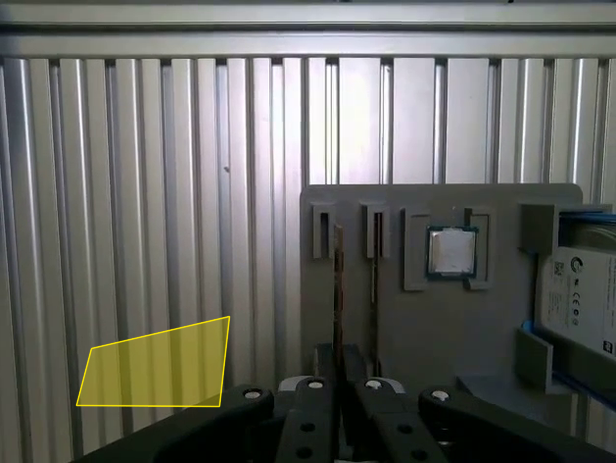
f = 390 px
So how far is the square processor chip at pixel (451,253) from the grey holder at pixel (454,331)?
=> Just about 6.1cm.
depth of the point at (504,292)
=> The camera is 28.3cm from the point at (504,292).
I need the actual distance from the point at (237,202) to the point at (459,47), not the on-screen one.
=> About 19.6cm.
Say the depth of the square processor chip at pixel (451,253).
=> Its depth is about 26.9cm.
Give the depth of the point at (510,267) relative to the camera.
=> Estimated at 28.2cm.
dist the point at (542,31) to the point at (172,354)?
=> Roughly 36.2cm.
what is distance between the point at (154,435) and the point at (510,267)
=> Roughly 26.9cm.
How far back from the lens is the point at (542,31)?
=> Roughly 27.8cm from the viewpoint.
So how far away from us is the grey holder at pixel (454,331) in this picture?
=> About 28.5cm from the camera.
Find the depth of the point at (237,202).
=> Roughly 28.5cm.
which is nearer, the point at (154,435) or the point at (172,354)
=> The point at (154,435) is closest.
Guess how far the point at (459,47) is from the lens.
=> Estimated at 27.8cm.
